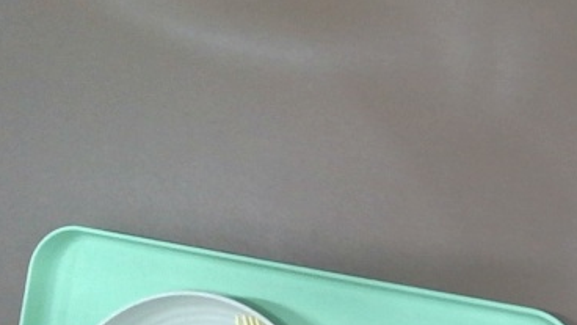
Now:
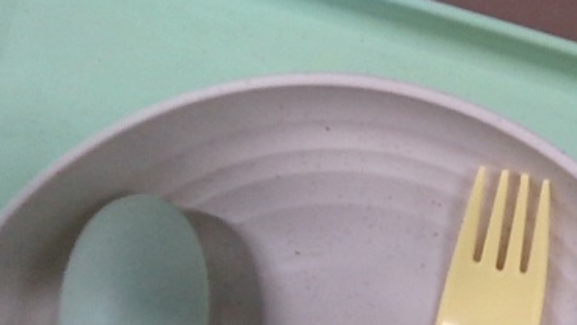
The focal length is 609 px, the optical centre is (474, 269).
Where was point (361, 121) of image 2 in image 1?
[193, 302]
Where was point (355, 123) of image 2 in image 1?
[192, 303]
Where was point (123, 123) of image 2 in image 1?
[110, 315]
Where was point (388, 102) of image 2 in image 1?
[197, 297]
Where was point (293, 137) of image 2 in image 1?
[173, 310]
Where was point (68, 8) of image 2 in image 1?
[94, 264]
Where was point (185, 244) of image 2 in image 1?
out of view
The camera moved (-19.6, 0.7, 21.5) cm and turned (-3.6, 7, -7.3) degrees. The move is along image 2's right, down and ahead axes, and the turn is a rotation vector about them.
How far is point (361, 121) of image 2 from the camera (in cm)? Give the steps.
In image 1: (193, 302)
Lens distortion: small
Without the rotation = (193, 302) rotated by (3.6, -7, 7.3) degrees = (97, 221)
Parallax in x = 97 - 361 = -264 px
Pixels from centre = 97 - 474 = -377 px
Depth = (focal length * move right - pixels from centre * move ahead) / parallax = (609 * (-19.6) - (-377) * 21.5) / (-264) = (-11936.4 - (-8105.5)) / (-264) = -3830.9 / (-264) = 14.5 cm
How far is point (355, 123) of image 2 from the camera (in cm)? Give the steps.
In image 1: (192, 303)
Lens distortion: small
Without the rotation = (192, 303) rotated by (3.6, -7, 7.3) degrees = (96, 222)
Parallax in x = 96 - 355 = -259 px
Pixels from centre = 96 - 474 = -378 px
Depth = (focal length * move right - pixels from centre * move ahead) / parallax = (609 * (-19.6) - (-378) * 21.5) / (-259) = (-11936.4 - (-8127)) / (-259) = -3809.4 / (-259) = 14.7 cm
